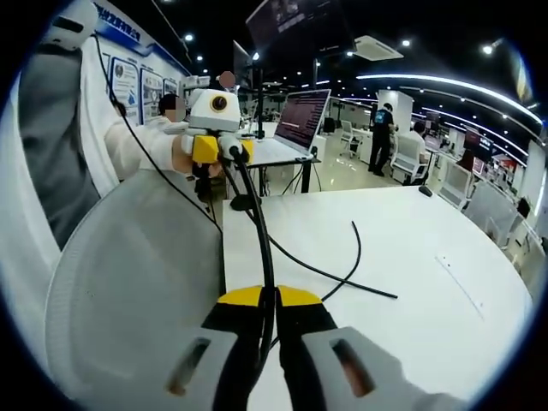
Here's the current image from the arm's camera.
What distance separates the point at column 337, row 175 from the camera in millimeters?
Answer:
3011
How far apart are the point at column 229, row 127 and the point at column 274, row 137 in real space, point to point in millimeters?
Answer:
648
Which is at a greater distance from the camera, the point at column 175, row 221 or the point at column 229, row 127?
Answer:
point at column 175, row 221
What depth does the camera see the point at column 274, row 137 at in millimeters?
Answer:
836
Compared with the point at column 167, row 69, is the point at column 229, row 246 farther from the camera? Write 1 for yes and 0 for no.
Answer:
0
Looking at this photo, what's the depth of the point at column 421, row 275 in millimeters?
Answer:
318
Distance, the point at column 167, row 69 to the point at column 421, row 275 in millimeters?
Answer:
4070
